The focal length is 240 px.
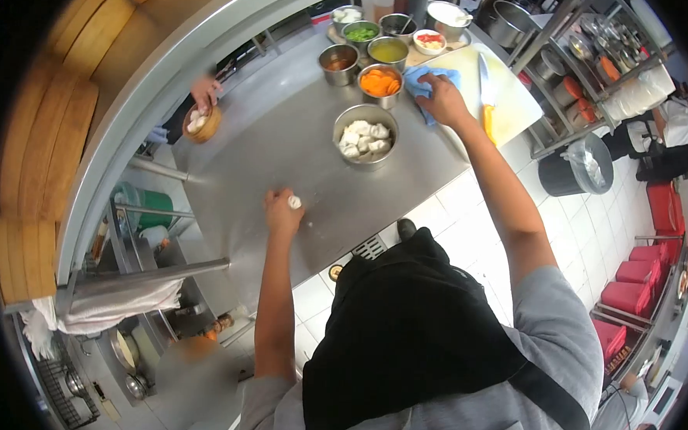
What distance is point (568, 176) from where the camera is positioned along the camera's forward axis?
1.195 m

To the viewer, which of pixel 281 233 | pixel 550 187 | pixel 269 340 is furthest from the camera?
pixel 550 187

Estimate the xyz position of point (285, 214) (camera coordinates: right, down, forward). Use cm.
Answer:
(-13.4, -0.1, 53.3)

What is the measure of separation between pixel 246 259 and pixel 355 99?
58.1 cm

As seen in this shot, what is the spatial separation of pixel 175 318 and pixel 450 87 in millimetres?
1649

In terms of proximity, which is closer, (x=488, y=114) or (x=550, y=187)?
(x=488, y=114)

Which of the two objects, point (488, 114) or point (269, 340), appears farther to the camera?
point (488, 114)

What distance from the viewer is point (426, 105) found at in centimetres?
42.0

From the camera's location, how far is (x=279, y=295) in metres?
0.440

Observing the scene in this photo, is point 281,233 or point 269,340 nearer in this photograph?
point 269,340

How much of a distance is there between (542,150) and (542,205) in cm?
38.2

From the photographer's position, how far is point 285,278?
0.476 m

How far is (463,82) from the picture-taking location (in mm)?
560

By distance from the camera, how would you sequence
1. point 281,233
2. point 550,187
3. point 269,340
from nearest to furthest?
point 269,340 < point 281,233 < point 550,187

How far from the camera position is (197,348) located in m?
0.935

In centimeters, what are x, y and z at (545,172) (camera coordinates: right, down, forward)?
(143.0, -33.2, 123.1)

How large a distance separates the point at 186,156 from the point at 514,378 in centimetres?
95.9

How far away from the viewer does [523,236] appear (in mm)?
279

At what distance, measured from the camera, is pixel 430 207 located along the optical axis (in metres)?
1.357

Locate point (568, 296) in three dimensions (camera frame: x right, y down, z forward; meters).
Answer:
(0.267, 0.093, 0.174)

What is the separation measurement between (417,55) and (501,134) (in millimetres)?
362

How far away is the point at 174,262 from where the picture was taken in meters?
1.132

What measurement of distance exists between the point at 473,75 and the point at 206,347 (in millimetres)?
1611
